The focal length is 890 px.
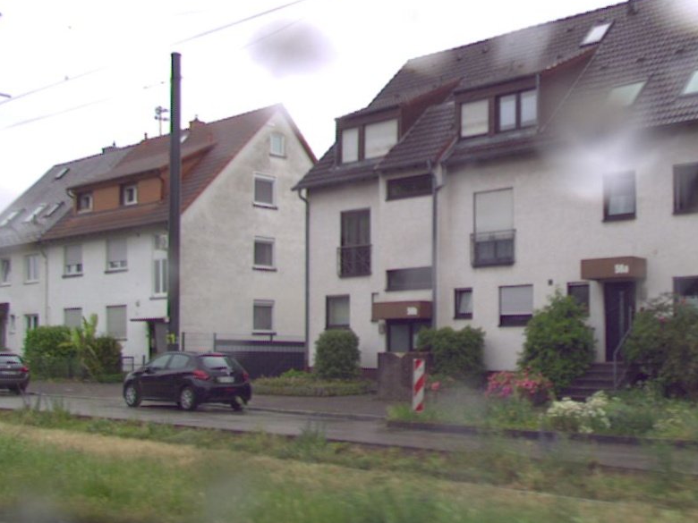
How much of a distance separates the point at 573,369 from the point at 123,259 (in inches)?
949

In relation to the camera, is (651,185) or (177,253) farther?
(177,253)

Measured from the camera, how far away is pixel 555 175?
24167 millimetres

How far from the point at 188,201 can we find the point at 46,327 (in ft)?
39.7

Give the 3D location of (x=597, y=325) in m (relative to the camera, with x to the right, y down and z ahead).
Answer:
(6.55, 1.64, 22.85)

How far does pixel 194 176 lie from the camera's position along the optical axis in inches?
1571

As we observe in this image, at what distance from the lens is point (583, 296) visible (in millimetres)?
24273

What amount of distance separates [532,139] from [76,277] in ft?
84.2

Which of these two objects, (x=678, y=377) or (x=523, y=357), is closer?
(x=678, y=377)

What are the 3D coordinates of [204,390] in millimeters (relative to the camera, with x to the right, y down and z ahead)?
(-3438, 3045, 22076)

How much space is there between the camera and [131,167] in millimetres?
44578

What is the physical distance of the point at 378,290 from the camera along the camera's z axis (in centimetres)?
2832

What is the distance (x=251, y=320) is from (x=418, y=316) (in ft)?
47.8

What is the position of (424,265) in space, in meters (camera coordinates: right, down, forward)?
(2.32, 0.12, 26.77)

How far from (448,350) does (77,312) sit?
24.0 meters

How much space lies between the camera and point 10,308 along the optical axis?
156ft

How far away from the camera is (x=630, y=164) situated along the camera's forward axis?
885 inches

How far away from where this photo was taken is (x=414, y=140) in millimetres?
28367

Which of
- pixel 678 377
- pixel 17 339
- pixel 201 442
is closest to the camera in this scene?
pixel 201 442

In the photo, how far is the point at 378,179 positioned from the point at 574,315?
9.09 meters

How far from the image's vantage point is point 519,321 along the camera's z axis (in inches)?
976

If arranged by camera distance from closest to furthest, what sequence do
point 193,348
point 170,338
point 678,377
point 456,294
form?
point 678,377 → point 456,294 → point 170,338 → point 193,348

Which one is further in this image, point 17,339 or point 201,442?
point 17,339
